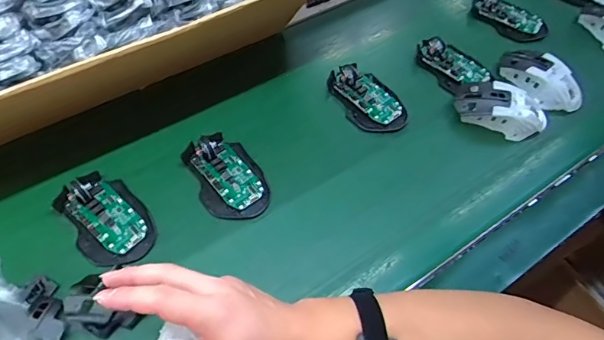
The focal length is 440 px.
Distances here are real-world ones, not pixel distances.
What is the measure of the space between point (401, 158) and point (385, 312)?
0.22m

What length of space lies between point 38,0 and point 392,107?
1.420ft

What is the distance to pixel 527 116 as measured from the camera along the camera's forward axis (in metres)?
0.53

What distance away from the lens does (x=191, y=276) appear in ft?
1.14

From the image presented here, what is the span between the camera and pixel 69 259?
1.439ft

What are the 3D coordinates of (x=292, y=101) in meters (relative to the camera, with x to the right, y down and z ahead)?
(-0.014, -0.097, 0.619)

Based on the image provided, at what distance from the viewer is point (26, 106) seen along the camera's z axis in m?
0.51

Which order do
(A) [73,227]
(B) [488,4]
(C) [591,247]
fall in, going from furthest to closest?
1. (C) [591,247]
2. (B) [488,4]
3. (A) [73,227]

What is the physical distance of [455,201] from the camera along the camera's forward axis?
51.4cm

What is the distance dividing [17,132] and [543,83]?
0.65m

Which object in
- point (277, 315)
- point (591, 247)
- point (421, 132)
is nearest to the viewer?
point (277, 315)

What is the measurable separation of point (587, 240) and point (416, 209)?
32.92 inches

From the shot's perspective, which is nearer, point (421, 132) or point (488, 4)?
point (421, 132)

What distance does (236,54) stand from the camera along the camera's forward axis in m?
0.63

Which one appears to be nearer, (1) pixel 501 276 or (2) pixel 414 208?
(1) pixel 501 276

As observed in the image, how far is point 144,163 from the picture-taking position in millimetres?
699

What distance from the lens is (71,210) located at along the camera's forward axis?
46.0cm

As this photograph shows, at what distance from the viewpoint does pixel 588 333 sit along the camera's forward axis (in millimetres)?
357

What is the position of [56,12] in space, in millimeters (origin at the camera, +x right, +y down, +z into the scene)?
(-283, -182, 506)

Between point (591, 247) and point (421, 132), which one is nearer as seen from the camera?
point (421, 132)

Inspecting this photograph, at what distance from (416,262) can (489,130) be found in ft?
0.62

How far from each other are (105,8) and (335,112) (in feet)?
1.01

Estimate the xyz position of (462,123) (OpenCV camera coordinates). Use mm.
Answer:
(200, -58, 547)
